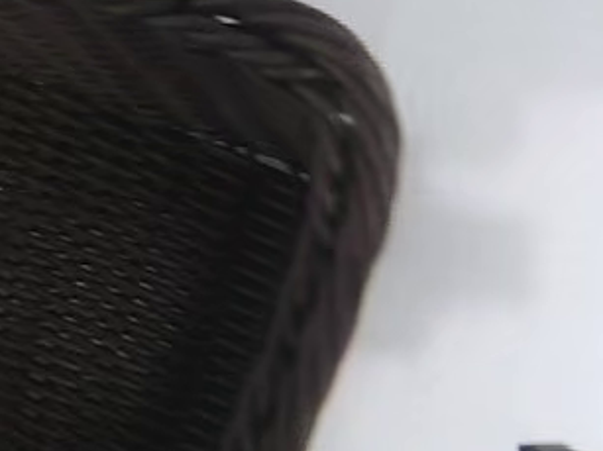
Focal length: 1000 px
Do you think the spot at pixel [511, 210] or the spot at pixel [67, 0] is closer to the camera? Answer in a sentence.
The spot at pixel [511, 210] and the spot at pixel [67, 0] differ in depth, and the closer of them is the spot at pixel [67, 0].
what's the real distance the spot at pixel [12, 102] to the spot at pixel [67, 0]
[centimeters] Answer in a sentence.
From the spot at pixel [12, 102] to the spot at pixel [67, 0] it is 11.6 cm.
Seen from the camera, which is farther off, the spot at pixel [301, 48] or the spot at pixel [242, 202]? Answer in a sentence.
Depth comparison of the spot at pixel [301, 48] and the spot at pixel [242, 202]: the farther is the spot at pixel [242, 202].
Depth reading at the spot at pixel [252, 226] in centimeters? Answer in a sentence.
The depth of the spot at pixel [252, 226] is 29.0 cm.
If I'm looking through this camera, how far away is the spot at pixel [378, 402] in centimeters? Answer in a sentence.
Looking through the camera, the spot at pixel [378, 402] is about 27.7 cm away.
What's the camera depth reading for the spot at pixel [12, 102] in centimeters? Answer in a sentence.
The depth of the spot at pixel [12, 102] is 31.7 cm.
